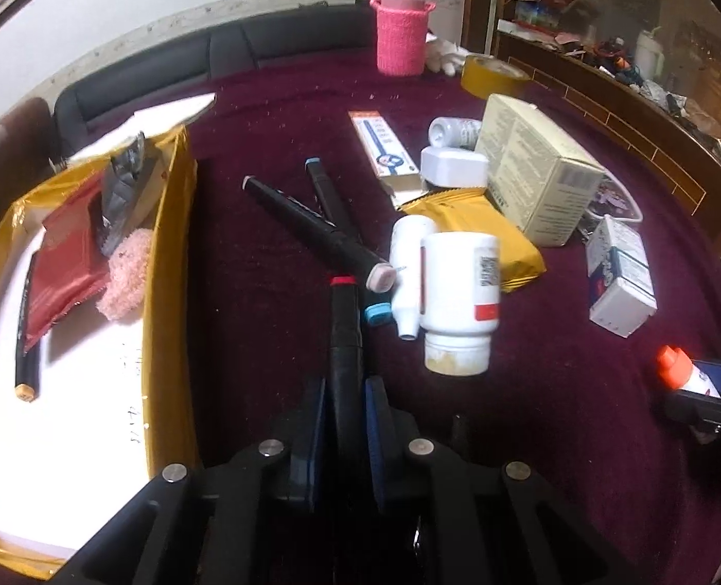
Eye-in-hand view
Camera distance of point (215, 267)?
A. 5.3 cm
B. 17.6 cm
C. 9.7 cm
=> B
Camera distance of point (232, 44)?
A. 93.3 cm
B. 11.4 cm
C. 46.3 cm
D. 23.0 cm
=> A
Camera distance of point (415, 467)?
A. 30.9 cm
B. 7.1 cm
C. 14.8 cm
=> B
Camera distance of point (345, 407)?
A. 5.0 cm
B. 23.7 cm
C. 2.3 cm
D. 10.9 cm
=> D
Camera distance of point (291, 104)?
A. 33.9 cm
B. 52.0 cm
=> A
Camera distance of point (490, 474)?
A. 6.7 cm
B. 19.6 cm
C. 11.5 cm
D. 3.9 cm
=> A
